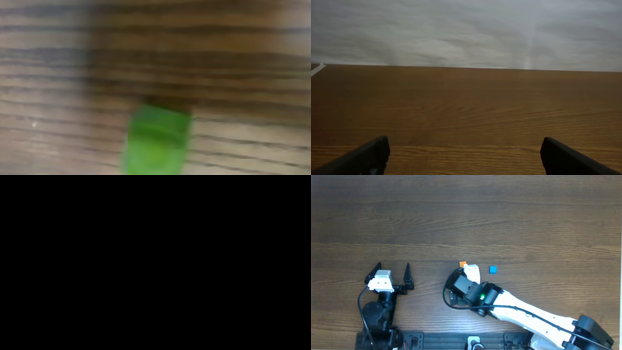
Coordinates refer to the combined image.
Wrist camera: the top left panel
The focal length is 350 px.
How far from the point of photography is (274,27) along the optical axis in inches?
6.19

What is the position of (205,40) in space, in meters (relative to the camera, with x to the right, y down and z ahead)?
(0.024, -0.022, 0.164)

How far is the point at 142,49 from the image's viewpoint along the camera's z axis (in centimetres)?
17.1

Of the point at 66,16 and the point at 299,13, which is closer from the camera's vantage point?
the point at 299,13

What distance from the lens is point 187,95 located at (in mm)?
172

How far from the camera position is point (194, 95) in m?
0.171

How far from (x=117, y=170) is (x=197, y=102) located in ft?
0.186

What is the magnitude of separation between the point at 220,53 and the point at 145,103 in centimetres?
4.5

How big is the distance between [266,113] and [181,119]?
0.040m

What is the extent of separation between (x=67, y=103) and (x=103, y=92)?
0.021 meters

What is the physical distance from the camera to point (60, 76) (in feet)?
0.598

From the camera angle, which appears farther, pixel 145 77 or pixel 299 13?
pixel 145 77

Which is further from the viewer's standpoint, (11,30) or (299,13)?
(11,30)

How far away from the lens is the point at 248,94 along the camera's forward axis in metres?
0.166

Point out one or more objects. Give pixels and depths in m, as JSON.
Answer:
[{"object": "small green cube", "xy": [157, 142], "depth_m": 0.152}]

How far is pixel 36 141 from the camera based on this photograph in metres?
0.193

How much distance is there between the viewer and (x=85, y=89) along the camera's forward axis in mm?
181

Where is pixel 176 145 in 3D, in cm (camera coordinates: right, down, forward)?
(0.9, 2.5, 15.1)
